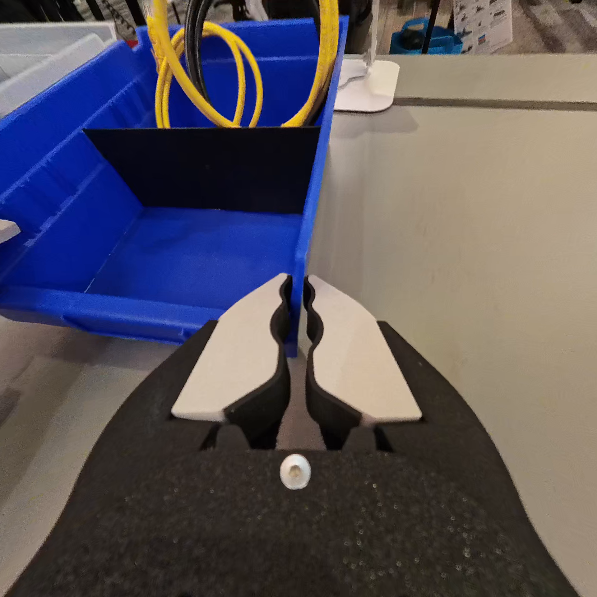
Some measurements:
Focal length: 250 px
- What's the range from the camera to the grey worktop at (452, 226)? A rough figure will do. Use a full sentence.
- The grey worktop at (452, 226) has a depth from the camera of 226 mm.
- Depth to the surface at (590, 105), please. A rough figure will do. Use a full sentence.
- The surface at (590, 105) sits 307 mm from the camera.
- Where along the depth axis is the surface at (164, 20), counting from the camera? A rough figure will do. Use a full sentence.
- Seen from the camera, the surface at (164, 20) lies at a depth of 141 mm.
